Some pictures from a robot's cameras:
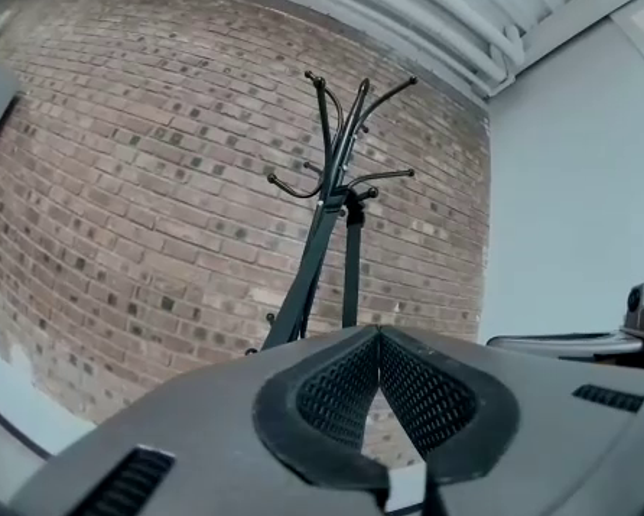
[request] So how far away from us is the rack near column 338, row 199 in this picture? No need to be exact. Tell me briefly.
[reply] 17 inches or so.
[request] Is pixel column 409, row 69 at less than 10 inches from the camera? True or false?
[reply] false
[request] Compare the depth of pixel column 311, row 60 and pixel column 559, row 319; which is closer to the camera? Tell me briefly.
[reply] It looks like pixel column 559, row 319 is nearer.
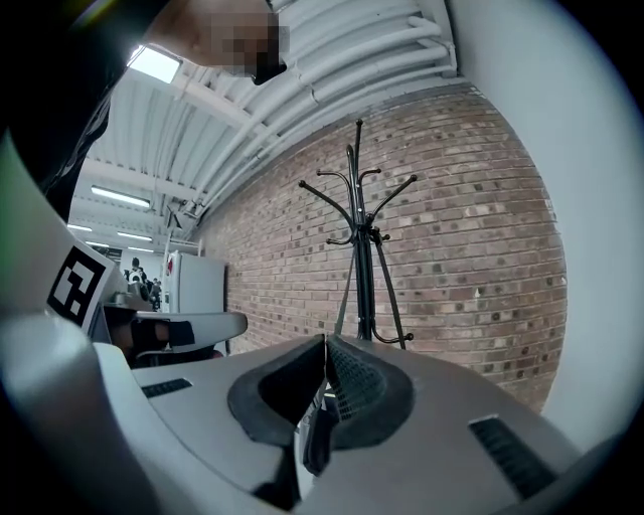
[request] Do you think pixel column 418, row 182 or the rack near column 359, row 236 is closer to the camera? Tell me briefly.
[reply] The rack near column 359, row 236 is closer.
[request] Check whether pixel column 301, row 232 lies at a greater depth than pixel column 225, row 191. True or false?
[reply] false
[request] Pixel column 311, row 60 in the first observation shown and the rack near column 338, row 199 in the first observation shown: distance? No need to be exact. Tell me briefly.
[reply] Estimated: 35 inches.
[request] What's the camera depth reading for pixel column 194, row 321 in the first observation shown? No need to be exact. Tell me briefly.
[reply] Close to 27 inches.
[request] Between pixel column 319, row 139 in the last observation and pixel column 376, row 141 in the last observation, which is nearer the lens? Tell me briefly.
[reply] Going with pixel column 376, row 141 in the last observation.
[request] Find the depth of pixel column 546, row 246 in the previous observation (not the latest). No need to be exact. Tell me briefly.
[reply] I'd say 26 inches.
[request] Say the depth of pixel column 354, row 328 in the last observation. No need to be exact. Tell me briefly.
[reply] Somewhere near 30 inches.
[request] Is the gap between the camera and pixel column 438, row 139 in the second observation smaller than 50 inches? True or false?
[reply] true
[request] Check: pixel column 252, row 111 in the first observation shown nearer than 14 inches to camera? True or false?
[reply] false
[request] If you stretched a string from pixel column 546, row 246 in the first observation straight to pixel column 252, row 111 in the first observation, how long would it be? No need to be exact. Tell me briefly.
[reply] Around 55 inches.
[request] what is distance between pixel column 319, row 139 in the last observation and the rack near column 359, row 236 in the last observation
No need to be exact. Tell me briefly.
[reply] Roughly 46 inches in a straight line.
